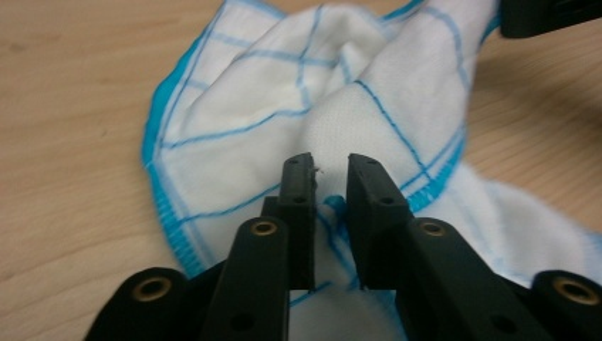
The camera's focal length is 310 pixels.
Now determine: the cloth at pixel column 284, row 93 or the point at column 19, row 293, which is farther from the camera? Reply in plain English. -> As for the cloth at pixel column 284, row 93 and the point at column 19, row 293, the farther away is the cloth at pixel column 284, row 93.
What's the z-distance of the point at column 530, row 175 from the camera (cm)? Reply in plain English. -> The depth of the point at column 530, row 175 is 16.9 cm.
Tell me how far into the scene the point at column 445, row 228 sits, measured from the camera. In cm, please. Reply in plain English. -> The camera sees the point at column 445, row 228 at a depth of 7.0 cm.
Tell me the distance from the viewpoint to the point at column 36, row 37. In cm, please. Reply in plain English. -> The point at column 36, row 37 appears at a camera distance of 18.7 cm.
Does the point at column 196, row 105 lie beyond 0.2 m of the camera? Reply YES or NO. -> NO
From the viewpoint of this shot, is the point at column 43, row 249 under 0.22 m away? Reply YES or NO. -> YES
